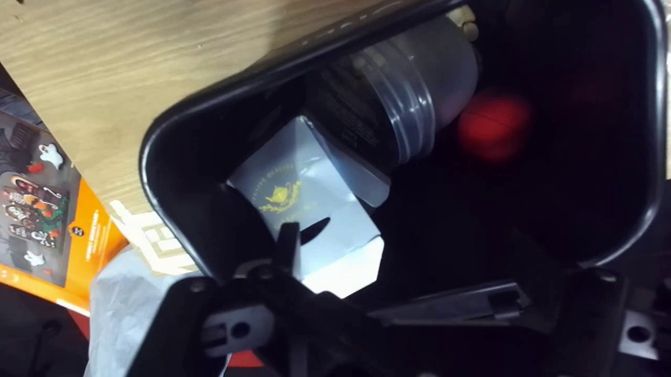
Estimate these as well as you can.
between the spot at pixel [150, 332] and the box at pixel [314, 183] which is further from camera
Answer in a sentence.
Comparing the box at pixel [314, 183] and the spot at pixel [150, 332], the more distant object is the box at pixel [314, 183].
